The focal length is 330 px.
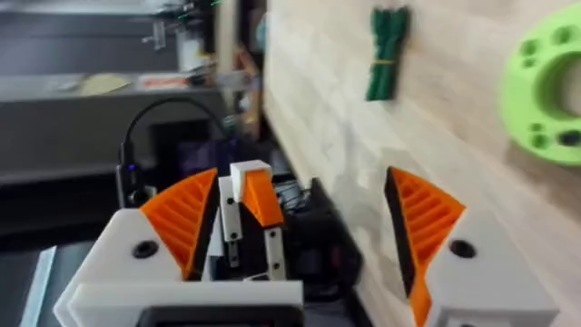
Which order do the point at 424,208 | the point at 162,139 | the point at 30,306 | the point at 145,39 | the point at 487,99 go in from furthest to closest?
the point at 145,39 > the point at 30,306 > the point at 162,139 > the point at 487,99 > the point at 424,208

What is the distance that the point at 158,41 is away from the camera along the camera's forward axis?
423.3 cm

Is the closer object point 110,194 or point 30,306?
point 30,306

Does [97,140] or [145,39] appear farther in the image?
[145,39]

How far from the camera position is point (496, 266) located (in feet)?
0.34

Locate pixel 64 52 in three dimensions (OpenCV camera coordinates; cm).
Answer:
(-263.0, -121.6, 379.8)

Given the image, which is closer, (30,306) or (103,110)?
(30,306)

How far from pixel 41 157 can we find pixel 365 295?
358.9cm

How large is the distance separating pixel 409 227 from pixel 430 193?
0.03 m

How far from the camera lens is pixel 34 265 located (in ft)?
9.32

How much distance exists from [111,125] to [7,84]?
1.01m

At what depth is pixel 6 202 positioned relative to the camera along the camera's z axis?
3.00 metres

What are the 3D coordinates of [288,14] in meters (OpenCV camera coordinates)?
(-0.014, -0.302, 0.699)

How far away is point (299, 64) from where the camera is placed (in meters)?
0.66

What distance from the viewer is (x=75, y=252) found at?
3.09 meters

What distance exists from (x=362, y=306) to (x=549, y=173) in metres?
0.36

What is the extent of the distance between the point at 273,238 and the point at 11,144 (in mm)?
3619

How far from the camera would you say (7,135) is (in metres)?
2.92

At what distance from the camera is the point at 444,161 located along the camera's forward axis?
30.7cm

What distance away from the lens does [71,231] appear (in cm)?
299.1

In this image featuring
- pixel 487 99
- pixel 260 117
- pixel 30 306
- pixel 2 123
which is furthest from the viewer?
pixel 2 123

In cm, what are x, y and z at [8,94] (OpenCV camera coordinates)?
(-256.0, -56.8, 297.1)

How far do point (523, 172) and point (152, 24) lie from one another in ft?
15.71
